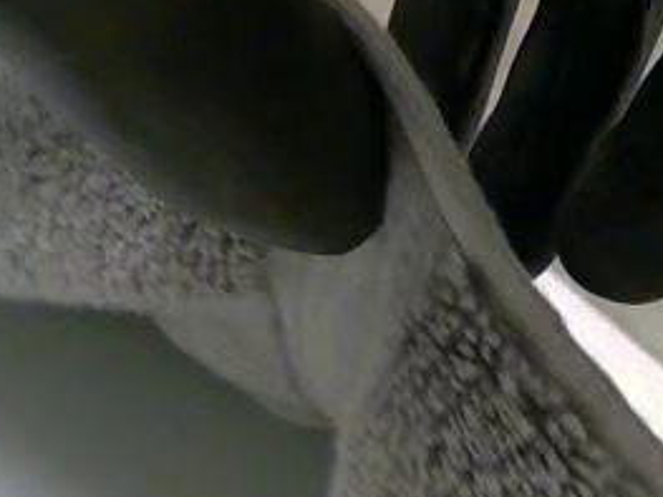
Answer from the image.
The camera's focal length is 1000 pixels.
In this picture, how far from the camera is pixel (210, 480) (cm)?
Maybe 37.6 cm.
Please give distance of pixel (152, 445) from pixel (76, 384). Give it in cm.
3.8 cm
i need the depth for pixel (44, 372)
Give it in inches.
Somewhere near 15.3 in.
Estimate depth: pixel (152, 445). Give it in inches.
14.9 in.
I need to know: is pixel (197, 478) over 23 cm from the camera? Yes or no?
yes
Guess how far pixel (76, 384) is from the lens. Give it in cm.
Somewhere near 39.1 cm.
